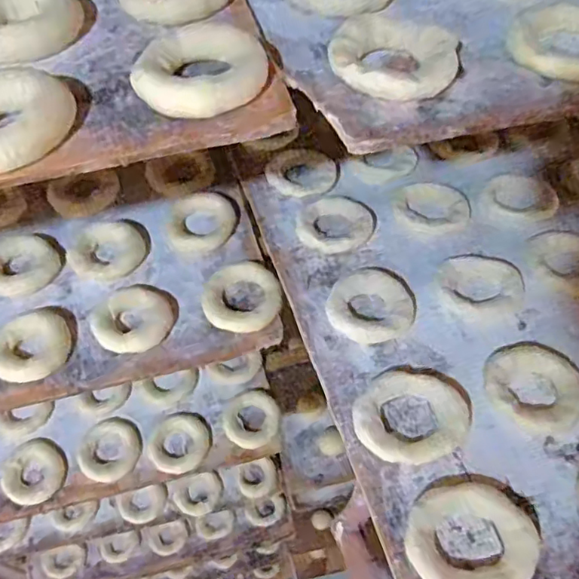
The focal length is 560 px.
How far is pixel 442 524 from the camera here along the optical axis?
1.009 ft

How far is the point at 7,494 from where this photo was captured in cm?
54.7

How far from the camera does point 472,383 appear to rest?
1.211ft

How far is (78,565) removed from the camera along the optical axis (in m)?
0.83

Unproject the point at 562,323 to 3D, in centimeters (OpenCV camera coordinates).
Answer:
(19.6, 2.5, 40.2)

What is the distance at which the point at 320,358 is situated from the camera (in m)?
0.38

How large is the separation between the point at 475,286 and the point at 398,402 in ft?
0.39

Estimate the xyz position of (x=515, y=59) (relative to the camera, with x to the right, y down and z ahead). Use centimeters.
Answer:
(11.7, -11.8, 30.5)

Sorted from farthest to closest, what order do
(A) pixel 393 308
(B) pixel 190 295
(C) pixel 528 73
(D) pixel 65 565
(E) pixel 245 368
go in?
(D) pixel 65 565 → (E) pixel 245 368 → (B) pixel 190 295 → (A) pixel 393 308 → (C) pixel 528 73

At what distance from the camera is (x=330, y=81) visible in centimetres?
29.7

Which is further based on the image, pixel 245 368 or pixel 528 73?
pixel 245 368

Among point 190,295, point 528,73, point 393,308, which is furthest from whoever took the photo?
point 190,295

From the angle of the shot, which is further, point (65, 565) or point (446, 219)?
point (65, 565)

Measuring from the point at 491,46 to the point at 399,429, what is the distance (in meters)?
0.22

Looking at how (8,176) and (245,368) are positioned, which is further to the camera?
(245,368)

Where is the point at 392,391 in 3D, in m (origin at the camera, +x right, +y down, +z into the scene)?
(0.066, 0.066, 0.355)

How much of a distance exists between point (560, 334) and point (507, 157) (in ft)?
0.66

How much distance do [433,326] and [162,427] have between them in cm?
32.9

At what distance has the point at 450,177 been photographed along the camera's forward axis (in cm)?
51.4

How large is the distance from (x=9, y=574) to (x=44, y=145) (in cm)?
93.0

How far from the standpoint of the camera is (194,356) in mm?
420

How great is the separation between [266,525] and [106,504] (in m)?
0.28

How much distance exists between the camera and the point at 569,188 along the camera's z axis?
0.50m
